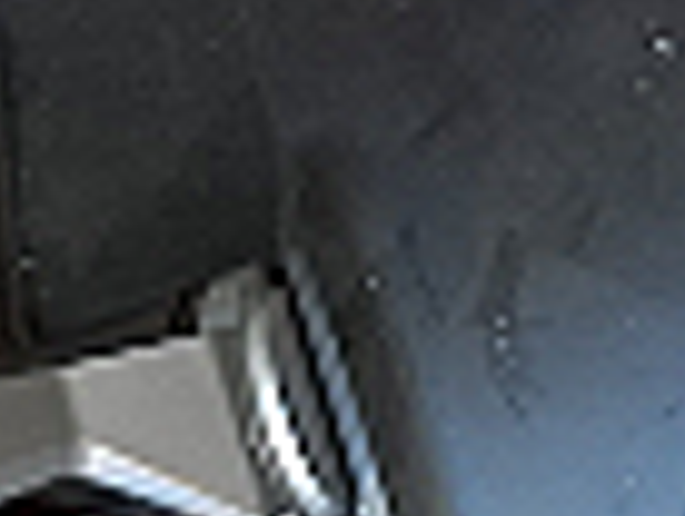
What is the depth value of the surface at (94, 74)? About 53.5 cm from the camera.
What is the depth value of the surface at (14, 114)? About 54.9 cm from the camera.
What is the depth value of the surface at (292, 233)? About 40.4 cm from the camera.
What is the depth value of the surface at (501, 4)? About 42.4 cm from the camera.
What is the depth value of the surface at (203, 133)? About 49.8 cm from the camera.
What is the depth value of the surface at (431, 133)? About 42.6 cm from the camera.
